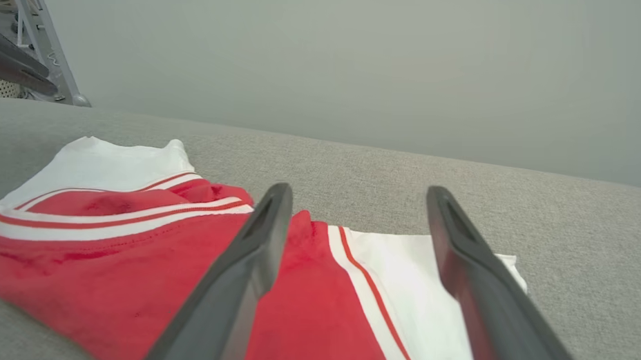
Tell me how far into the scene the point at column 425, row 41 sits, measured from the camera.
Around 47.9 centimetres.

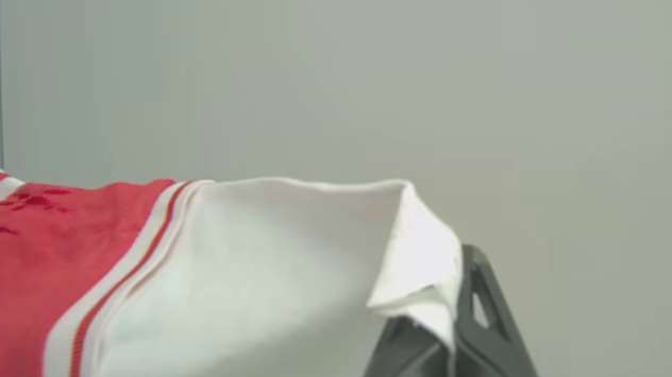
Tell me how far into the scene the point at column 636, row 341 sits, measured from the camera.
Around 49.1 centimetres.

